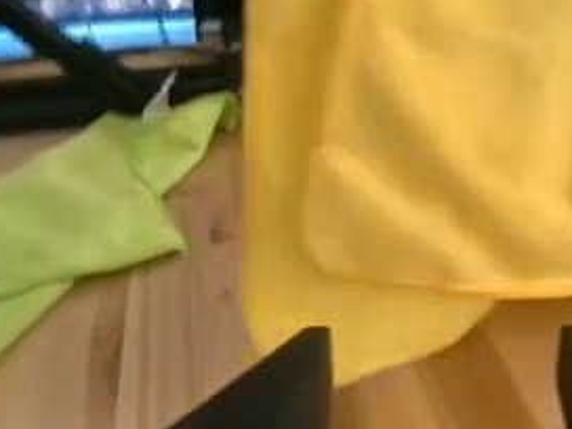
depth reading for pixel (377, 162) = 0.244 meters.
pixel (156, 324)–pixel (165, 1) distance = 0.616 meters.
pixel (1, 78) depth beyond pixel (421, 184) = 0.375 meters.
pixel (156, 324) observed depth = 0.351 meters.
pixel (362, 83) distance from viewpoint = 0.232 meters.
